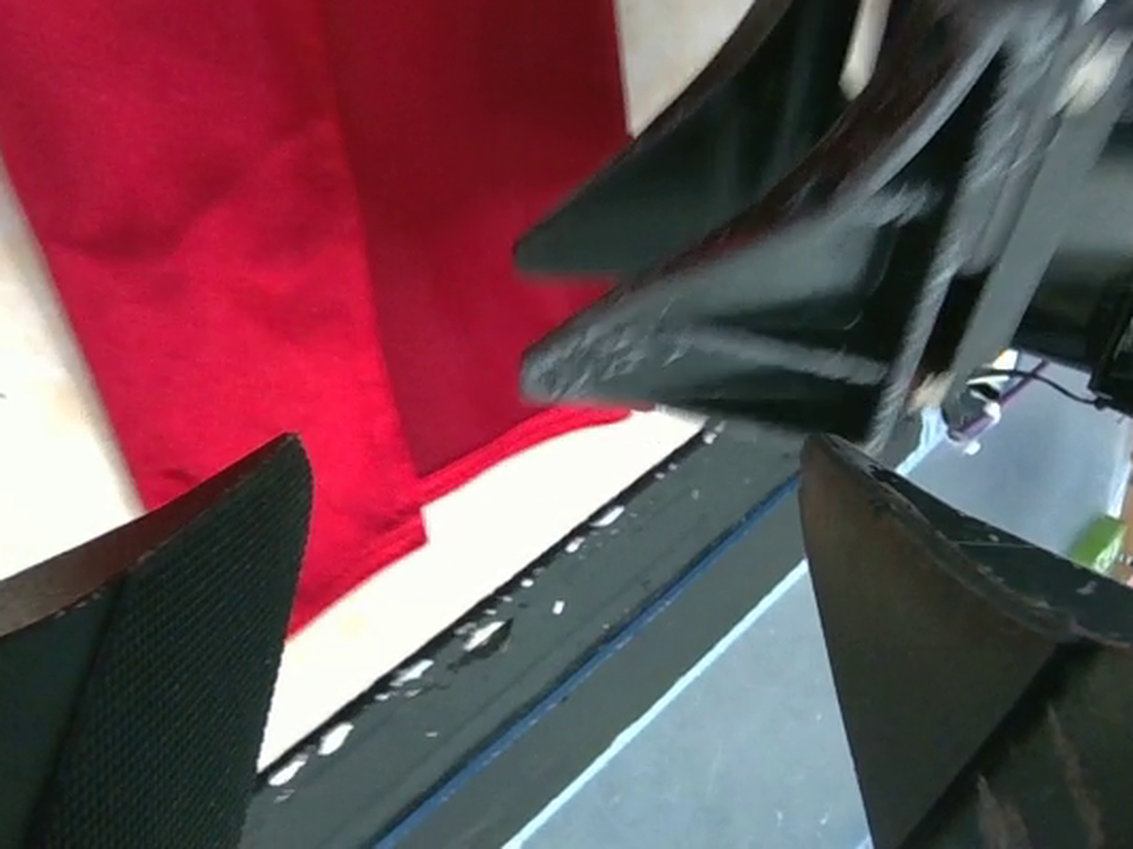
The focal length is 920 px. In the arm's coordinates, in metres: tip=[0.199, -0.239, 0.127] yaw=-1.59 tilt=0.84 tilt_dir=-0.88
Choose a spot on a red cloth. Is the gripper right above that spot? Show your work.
Red cloth: pixel (281, 22)
Spot straight below the gripper: (275, 299)
Offset right in the picture ≈ 0.009 m
Offset up in the picture ≈ 0.064 m
Picture right, in the arm's axes = (cos(yaw), sin(yaw)) = (cos(-1.59), sin(-1.59)) = (-0.019, -1.000)
Picture up, in the arm's axes = (-sin(yaw), cos(yaw)) = (1.000, -0.019)
Move = offset right × picture right + offset up × picture up = 0.009 × (-0.019, -1.000) + 0.064 × (1.000, -0.019) = (0.064, -0.010) m
Goal = tip + move = (0.199, -0.239) + (0.064, -0.010) = (0.263, -0.249) m
Distance to move = √(0.064² + (-0.010)²) = 0.065 m
Lined up (within 0.02 m)? 0.065 ≥ 0.02, so no
